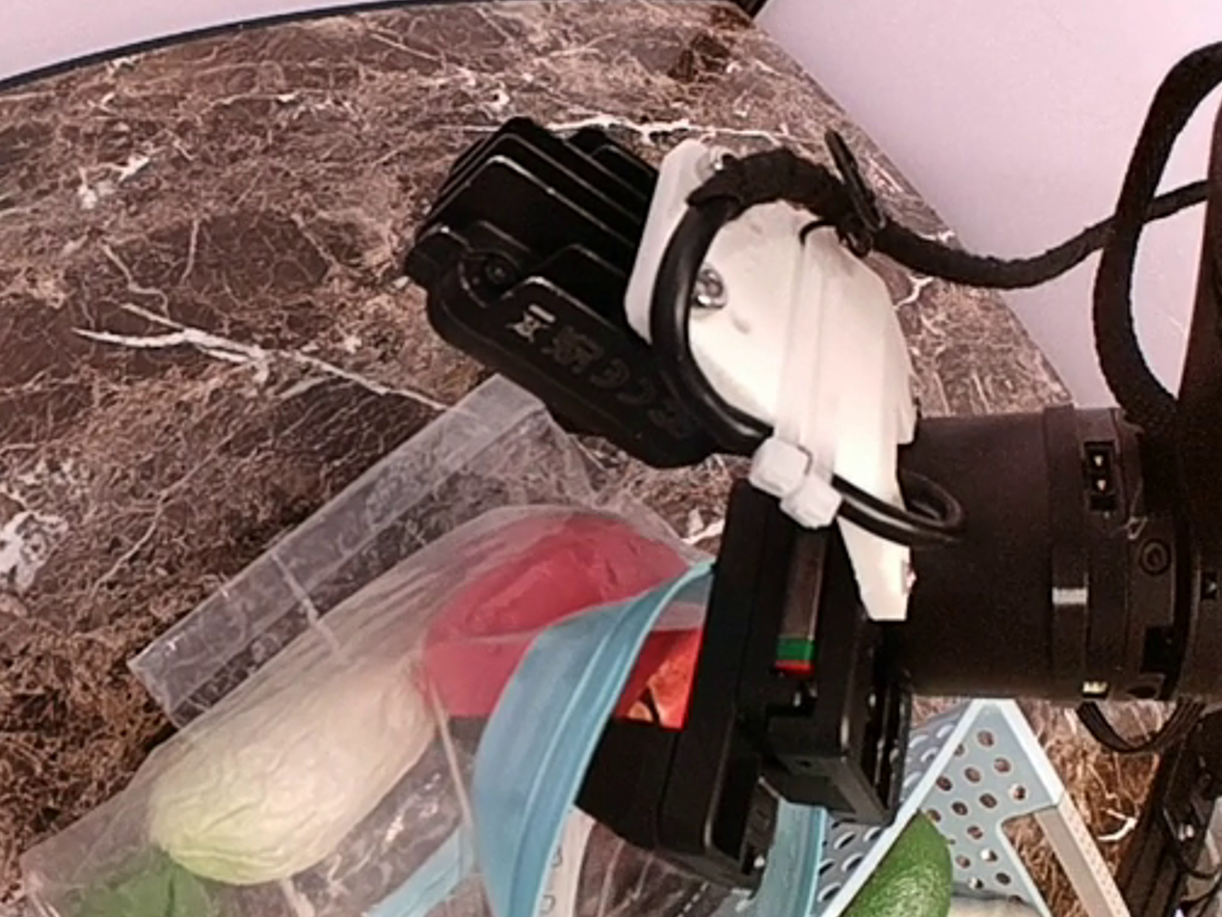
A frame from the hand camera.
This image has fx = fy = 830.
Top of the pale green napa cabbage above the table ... 2.2 inches
